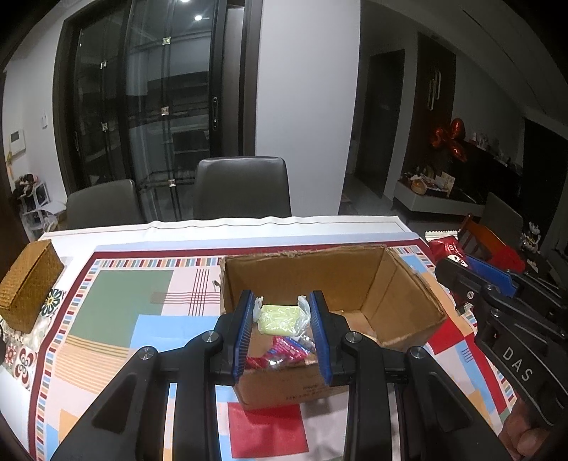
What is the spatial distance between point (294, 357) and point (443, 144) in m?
2.76

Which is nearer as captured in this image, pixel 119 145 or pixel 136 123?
pixel 136 123

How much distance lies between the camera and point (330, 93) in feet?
3.39

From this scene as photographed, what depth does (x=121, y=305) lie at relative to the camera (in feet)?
1.09

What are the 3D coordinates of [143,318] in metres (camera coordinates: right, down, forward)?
(-0.249, 0.140, 0.321)

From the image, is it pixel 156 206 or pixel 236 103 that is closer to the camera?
pixel 236 103

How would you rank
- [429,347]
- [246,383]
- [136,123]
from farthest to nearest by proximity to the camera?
[136,123]
[429,347]
[246,383]

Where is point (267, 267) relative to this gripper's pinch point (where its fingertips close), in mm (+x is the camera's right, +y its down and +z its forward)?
(-17, -2, 137)

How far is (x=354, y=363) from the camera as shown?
0.219 ft

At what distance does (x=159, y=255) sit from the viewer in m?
0.47

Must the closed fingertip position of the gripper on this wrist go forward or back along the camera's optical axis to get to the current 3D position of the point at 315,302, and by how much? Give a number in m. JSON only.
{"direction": "back", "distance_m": 0.025}

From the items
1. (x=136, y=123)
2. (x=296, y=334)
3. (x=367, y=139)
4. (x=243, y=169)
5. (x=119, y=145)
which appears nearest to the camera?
(x=296, y=334)

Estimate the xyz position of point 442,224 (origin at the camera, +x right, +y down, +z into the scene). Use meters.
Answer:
(1.941, -0.204, 2.108)

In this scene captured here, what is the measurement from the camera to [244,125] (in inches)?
43.73

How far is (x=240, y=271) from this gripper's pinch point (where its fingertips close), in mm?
142

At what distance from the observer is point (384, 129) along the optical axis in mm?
2403

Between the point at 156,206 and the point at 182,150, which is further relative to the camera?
the point at 156,206

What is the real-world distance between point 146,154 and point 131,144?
14.7 centimetres

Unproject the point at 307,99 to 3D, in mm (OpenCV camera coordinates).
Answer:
(146, -806, 1048)

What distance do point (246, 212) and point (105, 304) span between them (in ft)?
2.00

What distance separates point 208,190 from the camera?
0.81 m

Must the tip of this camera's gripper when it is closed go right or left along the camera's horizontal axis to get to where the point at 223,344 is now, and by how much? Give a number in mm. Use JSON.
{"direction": "left", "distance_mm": 22}

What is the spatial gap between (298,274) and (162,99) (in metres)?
1.40

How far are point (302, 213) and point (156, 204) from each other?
1085 millimetres

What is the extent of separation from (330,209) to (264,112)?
31.31 inches

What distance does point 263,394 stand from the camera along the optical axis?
17.3cm

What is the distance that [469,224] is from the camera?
2.095 feet
